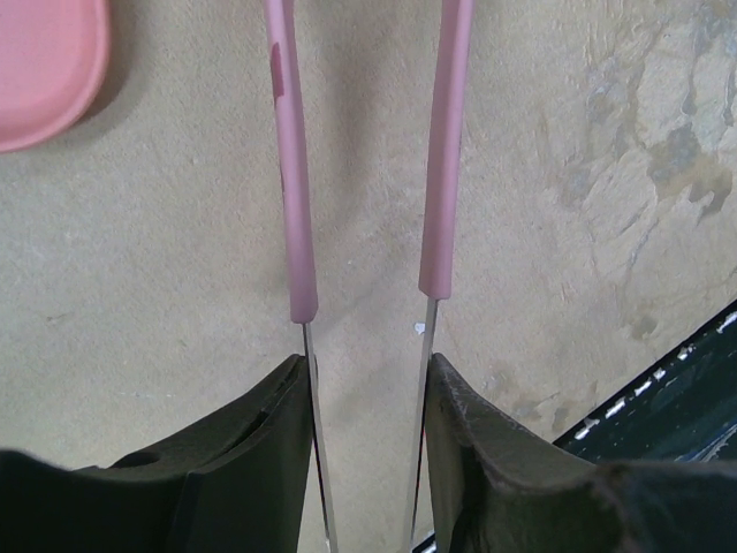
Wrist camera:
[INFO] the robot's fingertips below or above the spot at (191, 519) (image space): above
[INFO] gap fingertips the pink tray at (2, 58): 0.13 m
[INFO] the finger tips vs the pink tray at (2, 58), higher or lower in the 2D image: lower
